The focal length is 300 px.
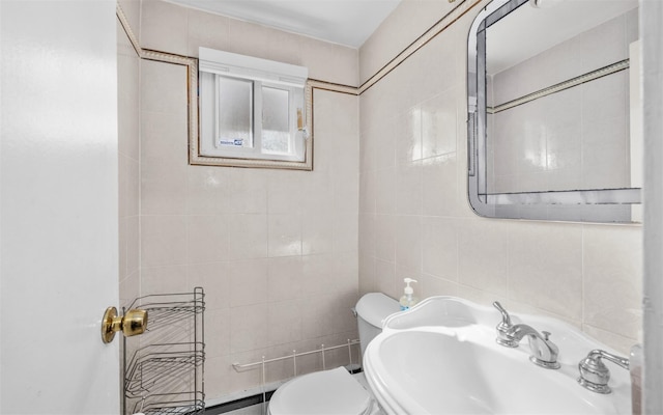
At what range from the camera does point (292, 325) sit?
1.76 meters

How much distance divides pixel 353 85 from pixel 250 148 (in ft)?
2.61

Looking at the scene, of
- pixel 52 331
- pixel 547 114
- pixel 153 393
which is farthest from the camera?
pixel 153 393

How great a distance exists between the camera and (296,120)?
1.81 metres

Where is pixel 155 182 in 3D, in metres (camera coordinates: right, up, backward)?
(-0.88, 0.13, -1.48)

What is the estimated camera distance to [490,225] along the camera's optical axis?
104cm

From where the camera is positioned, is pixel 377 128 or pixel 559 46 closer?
pixel 559 46

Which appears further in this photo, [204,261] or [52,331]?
[204,261]

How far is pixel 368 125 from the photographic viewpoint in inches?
72.2

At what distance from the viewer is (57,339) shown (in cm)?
36

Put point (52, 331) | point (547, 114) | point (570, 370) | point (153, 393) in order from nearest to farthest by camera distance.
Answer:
point (52, 331)
point (570, 370)
point (547, 114)
point (153, 393)

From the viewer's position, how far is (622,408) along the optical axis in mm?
605

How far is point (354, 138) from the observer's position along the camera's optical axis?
193 cm

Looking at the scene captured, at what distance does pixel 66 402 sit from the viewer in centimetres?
38

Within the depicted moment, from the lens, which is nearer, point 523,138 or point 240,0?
point 523,138

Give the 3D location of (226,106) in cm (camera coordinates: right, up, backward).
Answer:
(-59, 57, -167)

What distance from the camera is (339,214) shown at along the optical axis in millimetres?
1885

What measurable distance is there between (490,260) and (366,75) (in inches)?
53.0

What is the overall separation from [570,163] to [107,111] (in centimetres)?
110

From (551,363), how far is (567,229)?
35cm

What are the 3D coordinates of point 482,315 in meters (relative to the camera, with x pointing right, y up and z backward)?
(0.51, -0.37, -1.01)

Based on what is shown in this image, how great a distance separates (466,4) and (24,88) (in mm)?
1326

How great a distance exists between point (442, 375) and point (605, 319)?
434mm
